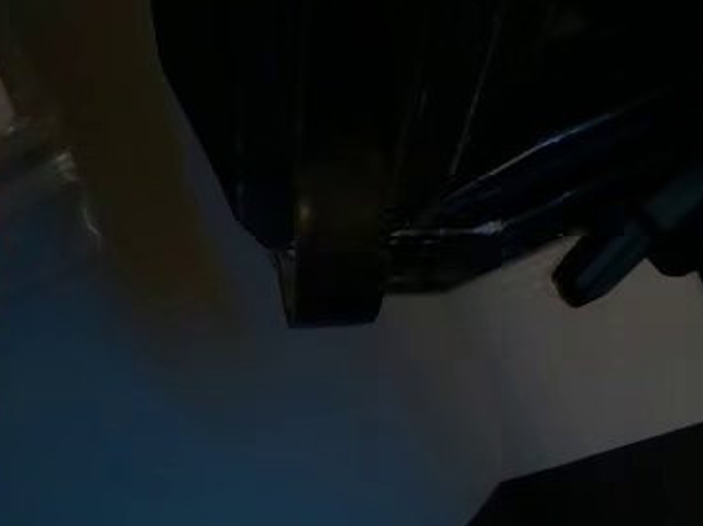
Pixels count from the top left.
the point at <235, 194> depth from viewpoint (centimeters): 8.2
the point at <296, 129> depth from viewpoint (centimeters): 8.0
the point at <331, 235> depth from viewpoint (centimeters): 8.4
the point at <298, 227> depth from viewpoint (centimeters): 8.2
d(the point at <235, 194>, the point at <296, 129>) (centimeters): 1.0
